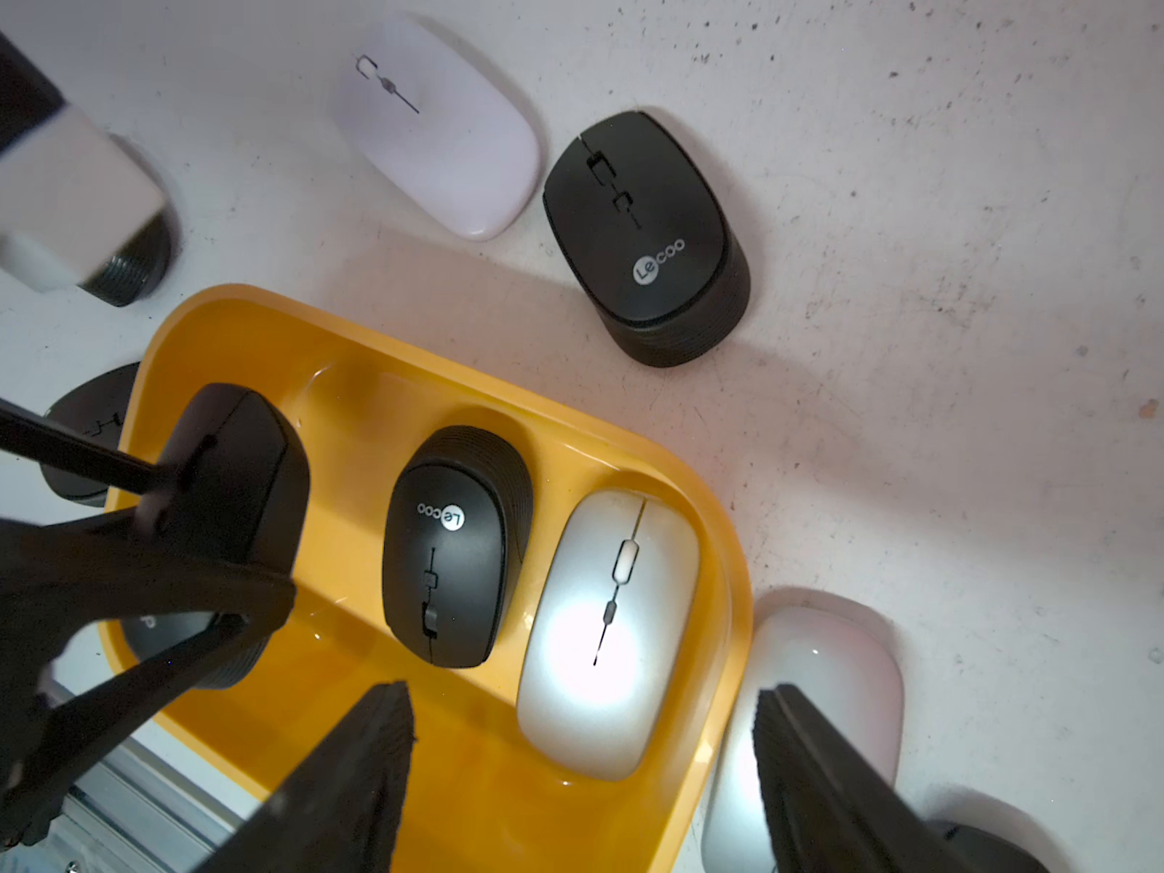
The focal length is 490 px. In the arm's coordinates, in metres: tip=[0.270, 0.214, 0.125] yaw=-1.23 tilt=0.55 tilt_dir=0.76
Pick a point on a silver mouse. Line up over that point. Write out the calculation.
Silver mouse: pixel (623, 574)
Where the gripper would land: (656, 587)
Offset right in the image ≈ -0.013 m
Offset up in the image ≈ 0.003 m
Image right, in the arm's axes = (cos(yaw), sin(yaw)) = (cos(-1.23), sin(-1.23)) = (0.334, -0.942)
Image up, in the arm's axes = (-sin(yaw), cos(yaw)) = (0.942, 0.334)
Move = offset right · image right + offset up · image up = -0.013 · (0.334, -0.942) + 0.003 · (0.942, 0.334) = (-0.002, 0.013) m
Goal = tip + move = (0.270, 0.214) + (-0.002, 0.013) = (0.268, 0.227) m
Distance to move = √((-0.002)² + 0.013²) = 0.013 m
Already lined up (within 0.02 m)? 0.013 < 0.02, so yes
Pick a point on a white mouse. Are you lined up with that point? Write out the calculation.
White mouse: pixel (420, 110)
Where the gripper would land: (656, 587)
Offset right in the image ≈ -0.116 m
Offset up in the image ≈ 0.199 m
Image right, in the arm's axes = (cos(yaw), sin(yaw)) = (cos(-1.23), sin(-1.23)) = (0.334, -0.942)
Image up, in the arm's axes = (-sin(yaw), cos(yaw)) = (0.942, 0.334)
Move = offset right · image right + offset up · image up = -0.116 · (0.334, -0.942) + 0.199 · (0.942, 0.334) = (0.149, 0.176) m
Goal = tip + move = (0.270, 0.214) + (0.149, 0.176) = (0.419, 0.390) m
Distance to move = √(0.149² + 0.176²) = 0.231 m
Lined up (within 0.02 m)? 0.231 ≥ 0.02, so no
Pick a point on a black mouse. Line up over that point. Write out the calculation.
Black mouse: pixel (638, 222)
Where the gripper would land: (656, 587)
Offset right in the image ≈ -0.007 m
Offset up in the image ≈ 0.128 m
Image right, in the arm's axes = (cos(yaw), sin(yaw)) = (cos(-1.23), sin(-1.23)) = (0.334, -0.942)
Image up, in the arm's axes = (-sin(yaw), cos(yaw)) = (0.942, 0.334)
Move = offset right · image right + offset up · image up = -0.007 · (0.334, -0.942) + 0.128 · (0.942, 0.334) = (0.118, 0.049) m
Goal = tip + move = (0.270, 0.214) + (0.118, 0.049) = (0.388, 0.263) m
Distance to move = √(0.118² + 0.049²) = 0.128 m
Already lined up (within 0.02 m)? 0.128 ≥ 0.02, so no
